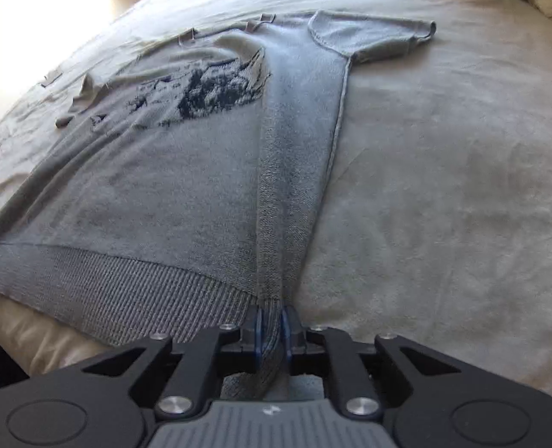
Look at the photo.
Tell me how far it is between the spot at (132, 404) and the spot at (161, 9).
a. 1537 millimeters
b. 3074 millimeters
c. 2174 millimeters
a
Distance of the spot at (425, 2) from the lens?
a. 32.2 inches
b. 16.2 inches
b
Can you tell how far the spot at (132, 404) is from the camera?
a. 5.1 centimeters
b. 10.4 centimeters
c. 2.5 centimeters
a
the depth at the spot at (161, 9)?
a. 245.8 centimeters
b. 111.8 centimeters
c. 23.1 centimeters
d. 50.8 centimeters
b
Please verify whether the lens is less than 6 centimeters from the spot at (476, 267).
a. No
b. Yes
a
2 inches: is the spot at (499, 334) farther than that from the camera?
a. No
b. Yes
b
